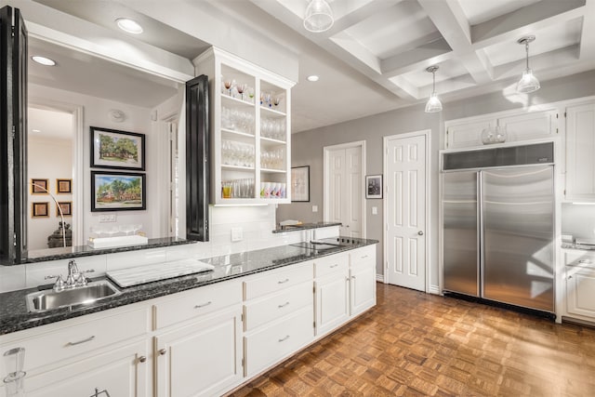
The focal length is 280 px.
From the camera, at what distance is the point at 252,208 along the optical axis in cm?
268

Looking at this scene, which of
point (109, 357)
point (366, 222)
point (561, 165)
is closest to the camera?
point (109, 357)

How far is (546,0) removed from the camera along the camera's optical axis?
212cm

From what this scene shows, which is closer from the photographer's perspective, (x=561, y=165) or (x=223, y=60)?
(x=223, y=60)

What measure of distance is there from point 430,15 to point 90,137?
339 centimetres

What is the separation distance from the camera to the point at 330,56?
9.05 ft

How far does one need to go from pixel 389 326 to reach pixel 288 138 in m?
2.19

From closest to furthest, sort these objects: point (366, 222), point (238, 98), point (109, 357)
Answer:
1. point (109, 357)
2. point (238, 98)
3. point (366, 222)

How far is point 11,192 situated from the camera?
4.35 feet

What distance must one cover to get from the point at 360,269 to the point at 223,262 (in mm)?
1545

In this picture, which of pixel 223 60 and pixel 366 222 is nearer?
pixel 223 60

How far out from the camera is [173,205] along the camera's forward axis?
340 cm

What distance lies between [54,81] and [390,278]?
4.73 metres

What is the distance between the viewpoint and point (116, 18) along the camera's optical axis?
1817mm

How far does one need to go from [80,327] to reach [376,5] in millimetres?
2541

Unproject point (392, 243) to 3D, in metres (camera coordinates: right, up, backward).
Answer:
(1.47, -0.69, -4.39)

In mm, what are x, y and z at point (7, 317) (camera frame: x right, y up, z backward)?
(-1195, -491, -1176)

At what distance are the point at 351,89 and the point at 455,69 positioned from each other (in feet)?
3.86

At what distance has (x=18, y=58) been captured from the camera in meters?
1.35

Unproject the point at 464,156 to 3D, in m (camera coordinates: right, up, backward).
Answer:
(2.13, 0.53, -3.64)

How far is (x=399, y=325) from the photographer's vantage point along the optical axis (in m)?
3.00

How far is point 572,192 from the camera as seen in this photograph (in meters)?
3.05

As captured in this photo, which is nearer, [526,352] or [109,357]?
[109,357]
